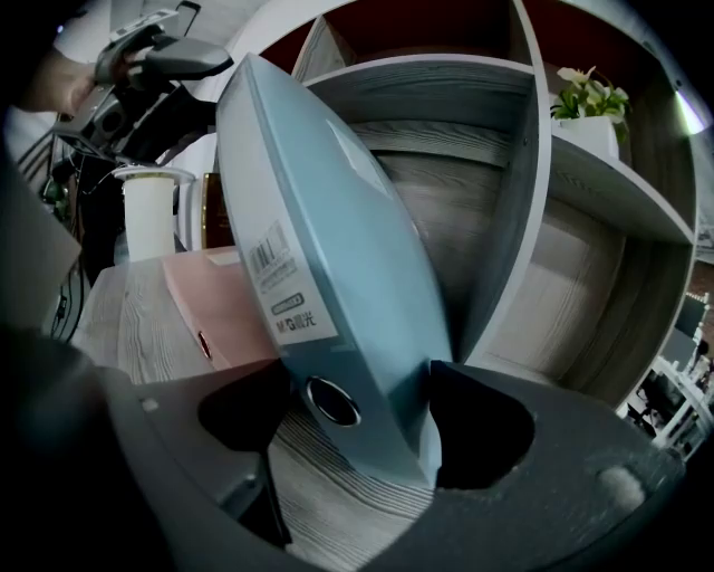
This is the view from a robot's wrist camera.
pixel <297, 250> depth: 2.5 inches
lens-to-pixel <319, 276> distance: 2.4 inches
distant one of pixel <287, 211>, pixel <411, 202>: Pixel <411, 202>
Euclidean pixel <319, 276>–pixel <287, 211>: 1.1 inches
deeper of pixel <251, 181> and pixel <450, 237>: Pixel <450, 237>
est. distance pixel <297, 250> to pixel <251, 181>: 1.8 inches
